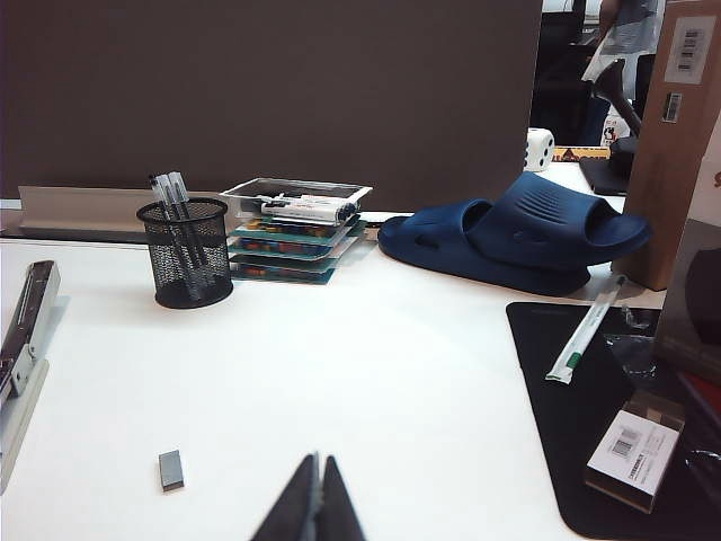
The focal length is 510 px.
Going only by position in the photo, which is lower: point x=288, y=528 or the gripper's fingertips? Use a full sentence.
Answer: In the photo, point x=288, y=528 appears lower than the gripper's fingertips.
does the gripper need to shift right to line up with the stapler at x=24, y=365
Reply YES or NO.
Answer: NO
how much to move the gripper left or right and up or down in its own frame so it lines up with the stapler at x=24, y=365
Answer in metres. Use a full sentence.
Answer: In gripper coordinates, pointing the fingers straight at the stapler at x=24, y=365 calls for a shift of 0.273 metres left and 0.202 metres down.
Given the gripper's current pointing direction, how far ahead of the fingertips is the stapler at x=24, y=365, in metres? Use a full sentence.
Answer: The gripper's remaining advance to be level with the stapler at x=24, y=365 is 0.245 metres.
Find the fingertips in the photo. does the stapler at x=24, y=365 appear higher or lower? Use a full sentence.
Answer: In the photo, the stapler at x=24, y=365 appears higher than the fingertips.
